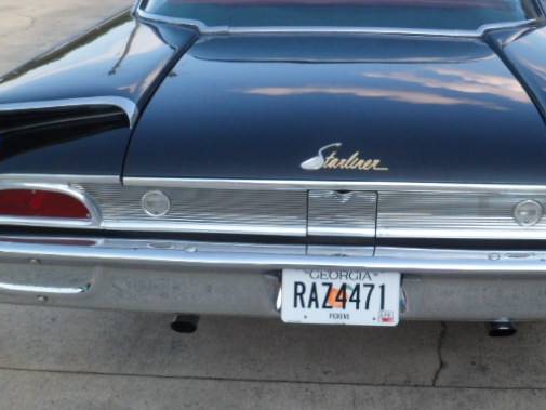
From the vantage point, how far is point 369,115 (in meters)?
2.58

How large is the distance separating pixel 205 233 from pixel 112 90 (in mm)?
532

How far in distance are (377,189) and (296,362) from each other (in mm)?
963

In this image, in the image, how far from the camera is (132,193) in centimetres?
254

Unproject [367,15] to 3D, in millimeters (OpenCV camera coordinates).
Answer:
(371, -748, 3529)

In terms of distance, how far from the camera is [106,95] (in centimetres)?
266

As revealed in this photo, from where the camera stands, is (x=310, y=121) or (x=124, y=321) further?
(x=124, y=321)

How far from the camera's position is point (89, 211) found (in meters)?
2.58

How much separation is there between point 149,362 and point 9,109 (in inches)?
42.0

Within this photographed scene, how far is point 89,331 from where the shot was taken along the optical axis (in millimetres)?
3447

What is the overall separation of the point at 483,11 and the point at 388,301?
1633 millimetres

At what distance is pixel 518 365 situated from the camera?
3150mm

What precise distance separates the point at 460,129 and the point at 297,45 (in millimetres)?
917

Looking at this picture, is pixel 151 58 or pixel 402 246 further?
pixel 151 58

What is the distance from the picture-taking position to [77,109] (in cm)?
261

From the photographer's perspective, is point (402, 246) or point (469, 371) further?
point (469, 371)

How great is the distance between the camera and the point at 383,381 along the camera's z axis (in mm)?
3053

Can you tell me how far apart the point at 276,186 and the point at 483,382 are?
112 centimetres

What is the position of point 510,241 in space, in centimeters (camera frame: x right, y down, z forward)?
(66, 10, 249)

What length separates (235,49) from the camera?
3.22m

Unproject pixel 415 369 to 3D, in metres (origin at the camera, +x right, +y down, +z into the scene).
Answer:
(0.49, 0.56, 3.12)
